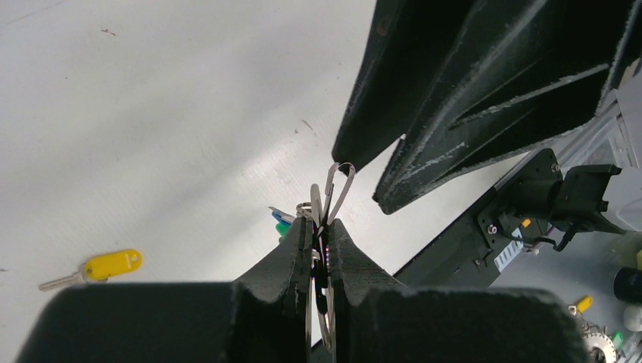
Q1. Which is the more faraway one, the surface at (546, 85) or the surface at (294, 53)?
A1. surface at (294, 53)

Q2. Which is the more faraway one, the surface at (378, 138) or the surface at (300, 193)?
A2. surface at (300, 193)

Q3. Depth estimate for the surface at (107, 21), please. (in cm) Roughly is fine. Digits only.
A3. 31

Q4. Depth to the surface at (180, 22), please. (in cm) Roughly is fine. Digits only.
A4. 33

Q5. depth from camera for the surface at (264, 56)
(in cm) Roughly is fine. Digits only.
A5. 37

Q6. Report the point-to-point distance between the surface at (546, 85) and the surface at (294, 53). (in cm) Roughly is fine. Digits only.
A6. 32

